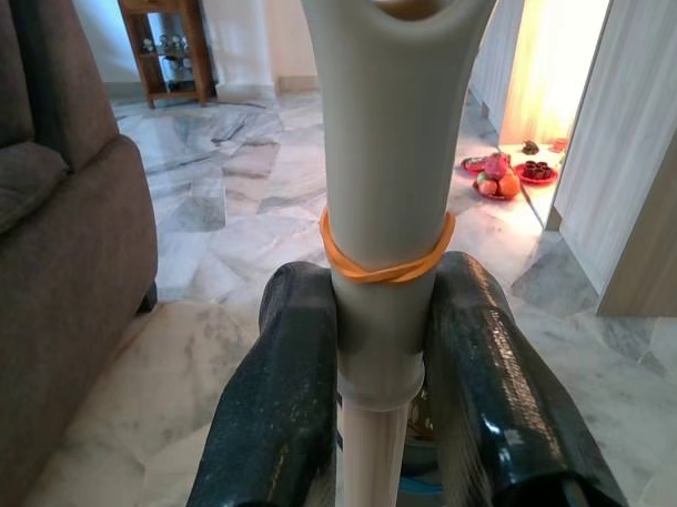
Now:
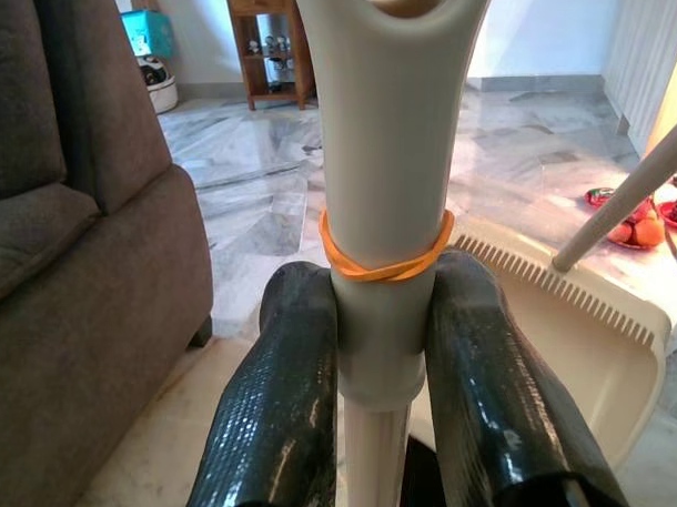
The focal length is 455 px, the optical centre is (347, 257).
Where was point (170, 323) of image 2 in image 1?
[130, 275]
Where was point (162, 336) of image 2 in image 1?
[125, 287]
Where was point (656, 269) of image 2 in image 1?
[516, 212]
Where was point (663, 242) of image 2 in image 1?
[519, 192]
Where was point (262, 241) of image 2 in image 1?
[188, 220]
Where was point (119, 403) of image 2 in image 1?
[95, 343]
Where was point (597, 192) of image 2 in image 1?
[470, 160]
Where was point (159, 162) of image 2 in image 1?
[109, 130]
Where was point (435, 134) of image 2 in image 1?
on the gripper
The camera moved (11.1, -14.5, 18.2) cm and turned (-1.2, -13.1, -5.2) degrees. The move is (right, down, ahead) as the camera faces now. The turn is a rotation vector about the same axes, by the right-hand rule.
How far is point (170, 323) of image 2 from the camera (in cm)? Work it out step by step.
Match in image 1: (130, 275)
Lens distortion: small
Corrected for the turn = (130, 275) rotated by (1.2, 13.1, 5.2) degrees = (247, 251)
Shift in x = 247 - 170 = 77 px
Pixels from centre = 247 - 347 = -100 px
Depth = (focal length · move right - pixels from centre · move ahead) / shift = (455 · 11.1 - (-100) · 18.2) / 77 = (5050.5 - (-1820)) / 77 = 6870.5 / 77 = 89.2 cm
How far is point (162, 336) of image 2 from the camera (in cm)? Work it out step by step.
Match in image 1: (125, 287)
Lens distortion: small
Corrected for the turn = (125, 287) rotated by (1.2, 13.1, 5.2) degrees = (242, 261)
Shift in x = 242 - 162 = 80 px
Pixels from centre = 242 - 347 = -105 px
Depth = (focal length · move right - pixels from centre · move ahead) / shift = (455 · 11.1 - (-105) · 18.2) / 80 = (5050.5 - (-1911)) / 80 = 6961.5 / 80 = 87.0 cm
